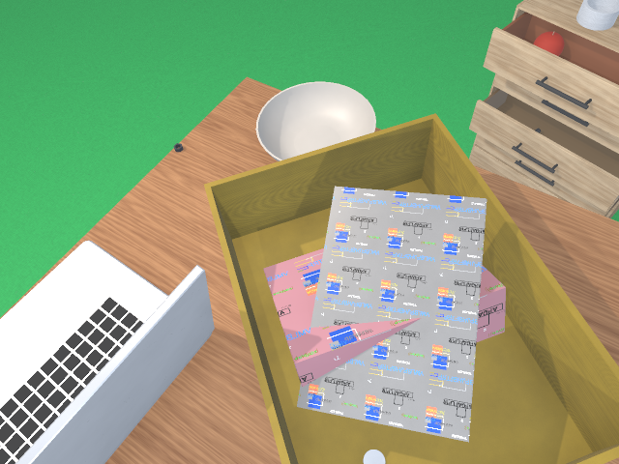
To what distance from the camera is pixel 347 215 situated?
489 mm

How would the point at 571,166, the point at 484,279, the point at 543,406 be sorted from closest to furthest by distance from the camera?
the point at 484,279
the point at 543,406
the point at 571,166

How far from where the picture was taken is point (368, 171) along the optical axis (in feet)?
2.06

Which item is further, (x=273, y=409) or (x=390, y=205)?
(x=390, y=205)

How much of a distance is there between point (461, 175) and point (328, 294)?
0.748 ft

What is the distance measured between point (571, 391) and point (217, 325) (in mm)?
399

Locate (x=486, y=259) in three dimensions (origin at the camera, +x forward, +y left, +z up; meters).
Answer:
(0.569, -0.213, -0.033)

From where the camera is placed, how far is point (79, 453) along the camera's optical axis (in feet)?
1.31

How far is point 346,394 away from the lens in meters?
0.43

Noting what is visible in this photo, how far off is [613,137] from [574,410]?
112.1cm

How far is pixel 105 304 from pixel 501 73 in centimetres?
123.8

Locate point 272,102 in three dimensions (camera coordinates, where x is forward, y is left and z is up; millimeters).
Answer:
(737, 58, 202)

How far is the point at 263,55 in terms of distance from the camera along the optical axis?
2.37 m

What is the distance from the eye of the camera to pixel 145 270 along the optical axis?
2.089 ft

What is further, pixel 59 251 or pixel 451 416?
pixel 59 251

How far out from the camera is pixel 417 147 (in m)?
0.62

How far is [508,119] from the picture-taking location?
1.47 metres

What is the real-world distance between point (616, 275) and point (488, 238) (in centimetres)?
18.3

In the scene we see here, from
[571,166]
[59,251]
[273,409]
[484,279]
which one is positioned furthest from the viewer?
[59,251]

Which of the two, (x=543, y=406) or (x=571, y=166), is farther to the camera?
(x=571, y=166)

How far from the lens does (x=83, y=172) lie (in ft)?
6.64

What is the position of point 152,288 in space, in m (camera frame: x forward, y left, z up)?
(0.607, 0.203, -0.073)

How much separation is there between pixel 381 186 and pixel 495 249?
18.9 centimetres
